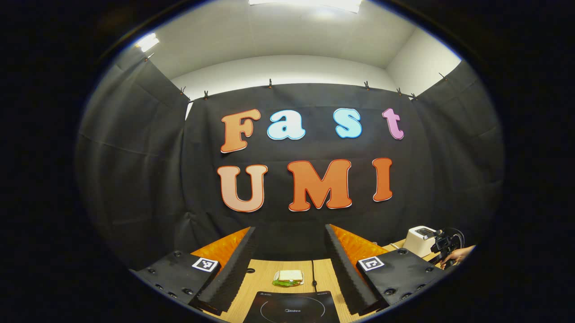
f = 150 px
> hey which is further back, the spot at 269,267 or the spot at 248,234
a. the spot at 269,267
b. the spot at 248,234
a
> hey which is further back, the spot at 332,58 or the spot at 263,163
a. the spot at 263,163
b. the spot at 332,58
b
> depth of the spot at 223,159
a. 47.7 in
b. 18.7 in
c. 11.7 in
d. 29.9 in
d
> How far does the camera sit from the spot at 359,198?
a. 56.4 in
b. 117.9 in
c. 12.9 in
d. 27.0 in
d
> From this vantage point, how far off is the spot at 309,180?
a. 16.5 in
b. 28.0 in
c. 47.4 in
b
